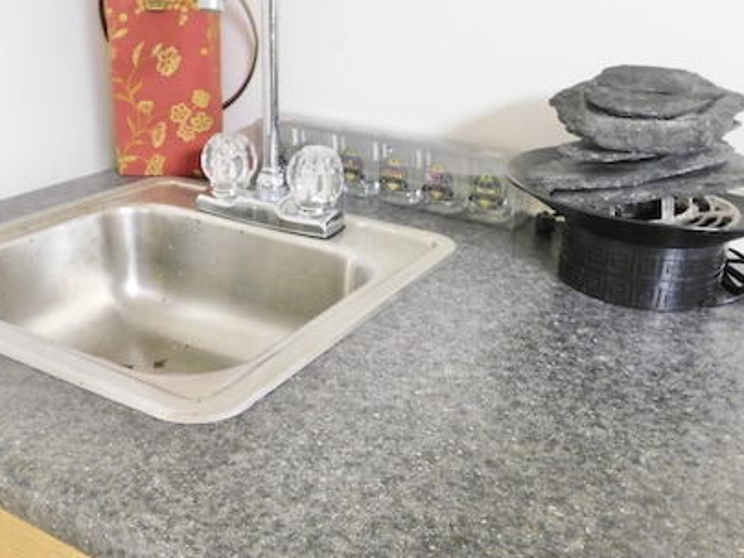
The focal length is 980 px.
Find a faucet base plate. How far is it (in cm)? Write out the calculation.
Location: (275, 214)
Endpoints: (196, 201), (345, 225)
Span in the image = sqrt((345 - 196)**2 + (225 - 201)**2) = 151 px
Actual span ~ 12.9 cm
Depth = focal length * actual span / span in the image = 980 * 12.9 / 151 = 83.7 cm
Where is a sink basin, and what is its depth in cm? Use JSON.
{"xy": [157, 295], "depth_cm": 88.9}
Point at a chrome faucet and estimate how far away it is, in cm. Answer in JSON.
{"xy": [273, 164], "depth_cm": 85.9}
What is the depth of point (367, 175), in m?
0.906
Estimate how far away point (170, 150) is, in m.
0.935
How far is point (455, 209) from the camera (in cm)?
86.2
